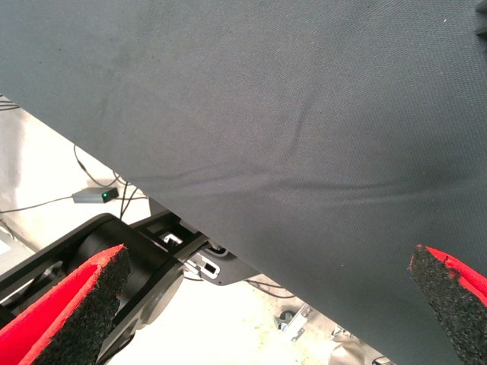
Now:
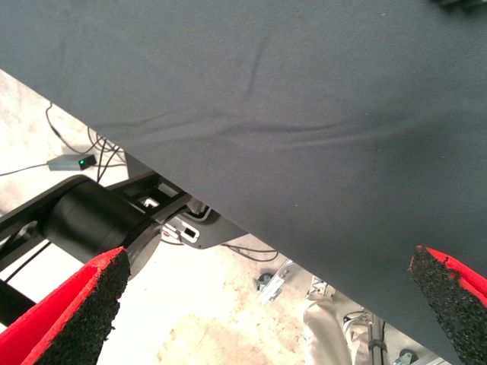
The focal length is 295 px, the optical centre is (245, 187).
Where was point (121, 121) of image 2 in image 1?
[157, 174]
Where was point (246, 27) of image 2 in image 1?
[291, 85]
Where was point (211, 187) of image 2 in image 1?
[248, 243]
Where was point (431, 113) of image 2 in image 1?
out of view
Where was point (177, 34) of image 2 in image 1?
[219, 91]
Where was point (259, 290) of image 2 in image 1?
[280, 329]
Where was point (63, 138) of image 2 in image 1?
[88, 172]
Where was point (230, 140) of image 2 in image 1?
[271, 196]
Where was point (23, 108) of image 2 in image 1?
[54, 144]
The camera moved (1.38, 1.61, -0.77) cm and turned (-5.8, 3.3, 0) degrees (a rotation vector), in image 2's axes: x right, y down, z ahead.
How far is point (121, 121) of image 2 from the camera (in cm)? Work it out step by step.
Same point in image 1: (157, 174)
Lens distortion: small
Corrected for the turn = (157, 174) rotated by (5.8, -3.3, 0) degrees = (137, 143)
Shift in y = 143 - 121 = 22 px
Pixels from centre = 143 - 187 = -44 px
Depth = (focal length * move down - pixels from centre * move ahead) / shift = (295 * 1.61 - (-44) * (-0.77)) / 22 = (474.95 - 33.88) / 22 = 441.07 / 22 = 20.0 cm
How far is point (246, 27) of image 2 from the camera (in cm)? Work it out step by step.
Same point in image 1: (291, 85)
Lens distortion: small
Corrected for the turn = (291, 85) rotated by (5.8, -3.3, 0) degrees = (275, 51)
Shift in x = 275 - 246 = 29 px
Pixels from centre = 275 - 245 = 30 px
Depth = (focal length * move right - pixels from centre * move ahead) / shift = (295 * 1.38 - 30 * (-0.77)) / 29 = (407.1 - (-23.1)) / 29 = 430.2 / 29 = 14.8 cm
